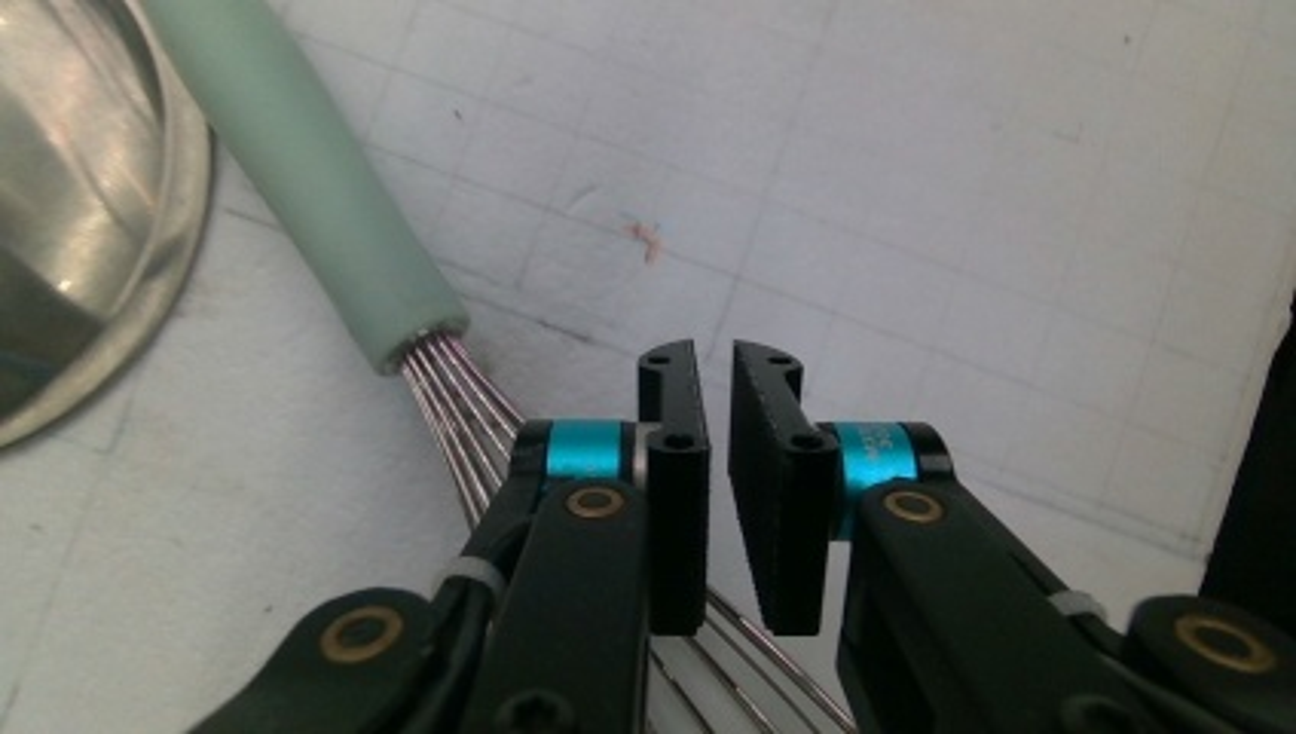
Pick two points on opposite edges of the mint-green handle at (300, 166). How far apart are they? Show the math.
True span ≈ 2.2 cm
Edge pixels: (262, 192), (349, 135)
Span in pixels = sqrt((349 - 262)^2 + (192 - 135)^2) = 104 px
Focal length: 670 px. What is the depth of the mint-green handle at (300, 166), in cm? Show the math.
Distance = focal length * true span / span in pixels = 670 * 2.2 / 104 = 14.2 cm
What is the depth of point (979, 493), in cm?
15.1
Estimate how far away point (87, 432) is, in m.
0.15
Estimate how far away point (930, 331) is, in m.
0.15
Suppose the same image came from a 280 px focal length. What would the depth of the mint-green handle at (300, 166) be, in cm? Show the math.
Distance = focal length * true span / span in pixels = 280 * 2.2 / 104 = 5.9 cm
